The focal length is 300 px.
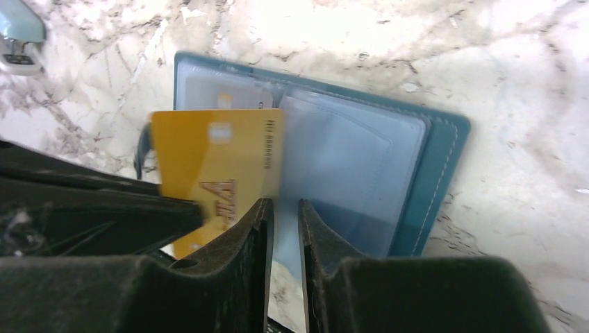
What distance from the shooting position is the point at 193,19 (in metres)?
0.170

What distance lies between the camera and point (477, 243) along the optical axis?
117 millimetres

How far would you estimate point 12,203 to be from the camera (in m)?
0.102

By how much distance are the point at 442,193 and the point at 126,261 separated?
0.115 metres

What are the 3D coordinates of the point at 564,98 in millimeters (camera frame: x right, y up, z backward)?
(85, 22, -94)

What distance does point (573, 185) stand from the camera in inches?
3.85

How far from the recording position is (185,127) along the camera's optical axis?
127mm

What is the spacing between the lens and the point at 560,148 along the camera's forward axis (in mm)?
98

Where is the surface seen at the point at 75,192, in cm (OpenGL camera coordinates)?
(-8.6, -0.9, -11.7)

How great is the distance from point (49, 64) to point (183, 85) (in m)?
0.190

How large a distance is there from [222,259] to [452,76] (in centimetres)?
10.0

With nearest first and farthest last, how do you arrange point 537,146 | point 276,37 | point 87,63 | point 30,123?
point 537,146
point 276,37
point 87,63
point 30,123

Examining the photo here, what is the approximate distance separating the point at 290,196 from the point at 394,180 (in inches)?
2.10

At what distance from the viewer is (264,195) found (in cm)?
15.3

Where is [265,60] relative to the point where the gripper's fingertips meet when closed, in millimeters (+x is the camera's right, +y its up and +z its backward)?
(-10, 73, -1)

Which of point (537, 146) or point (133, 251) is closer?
point (537, 146)

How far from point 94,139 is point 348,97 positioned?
0.787 feet

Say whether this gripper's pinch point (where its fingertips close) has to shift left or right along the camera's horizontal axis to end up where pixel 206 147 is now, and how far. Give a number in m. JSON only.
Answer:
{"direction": "left", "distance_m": 0.035}

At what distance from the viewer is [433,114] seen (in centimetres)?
11.5

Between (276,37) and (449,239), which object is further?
(276,37)

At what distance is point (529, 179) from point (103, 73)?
10.85 inches

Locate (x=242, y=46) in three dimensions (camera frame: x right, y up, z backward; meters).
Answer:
(-0.028, 0.064, -0.156)

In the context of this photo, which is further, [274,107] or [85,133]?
[85,133]

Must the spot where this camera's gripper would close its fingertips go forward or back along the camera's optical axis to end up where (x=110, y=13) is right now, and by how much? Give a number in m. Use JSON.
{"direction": "forward", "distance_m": 0.061}

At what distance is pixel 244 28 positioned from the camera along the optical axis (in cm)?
15.3

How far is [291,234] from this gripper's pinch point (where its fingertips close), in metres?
0.022

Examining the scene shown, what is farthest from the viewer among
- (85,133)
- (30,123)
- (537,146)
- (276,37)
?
(30,123)
